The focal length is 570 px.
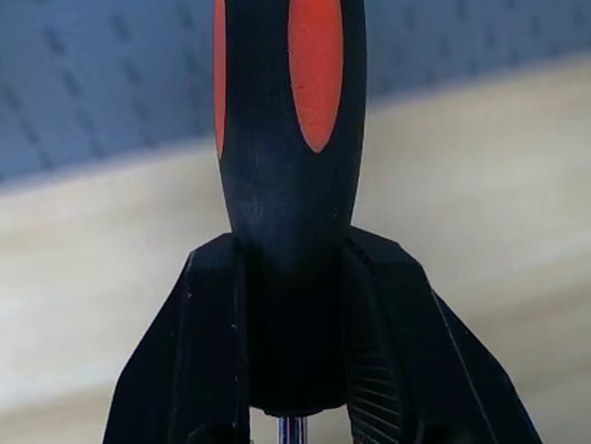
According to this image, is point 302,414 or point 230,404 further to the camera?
point 302,414

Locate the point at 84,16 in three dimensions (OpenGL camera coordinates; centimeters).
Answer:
(-8.8, 8.6, -22.7)

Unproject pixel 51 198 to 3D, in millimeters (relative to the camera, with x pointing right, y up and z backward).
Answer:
(-119, 11, -267)

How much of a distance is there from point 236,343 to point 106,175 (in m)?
0.226

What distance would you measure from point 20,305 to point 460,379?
22.8cm

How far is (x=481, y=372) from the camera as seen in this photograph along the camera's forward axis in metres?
0.070

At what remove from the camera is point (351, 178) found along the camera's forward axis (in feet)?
0.300

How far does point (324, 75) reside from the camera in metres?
0.086

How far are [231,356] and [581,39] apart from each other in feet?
1.164

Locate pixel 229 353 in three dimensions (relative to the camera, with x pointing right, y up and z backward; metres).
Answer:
(-0.008, -0.015, -0.067)

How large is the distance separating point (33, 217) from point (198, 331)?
225 mm

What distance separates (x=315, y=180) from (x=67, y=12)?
185mm

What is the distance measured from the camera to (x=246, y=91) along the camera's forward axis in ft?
0.282

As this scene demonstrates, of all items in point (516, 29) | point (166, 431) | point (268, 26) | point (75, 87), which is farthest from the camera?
point (516, 29)

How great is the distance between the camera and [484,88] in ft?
1.030

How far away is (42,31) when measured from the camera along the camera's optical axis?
0.227 metres

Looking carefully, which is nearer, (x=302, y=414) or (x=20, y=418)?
(x=302, y=414)

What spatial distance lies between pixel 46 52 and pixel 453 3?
7.76 inches

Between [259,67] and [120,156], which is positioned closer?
[259,67]

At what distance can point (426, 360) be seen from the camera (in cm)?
6.8

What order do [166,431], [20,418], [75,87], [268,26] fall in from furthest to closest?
[75,87], [20,418], [268,26], [166,431]

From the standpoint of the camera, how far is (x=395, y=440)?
0.222 feet

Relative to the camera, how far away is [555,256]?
0.279m
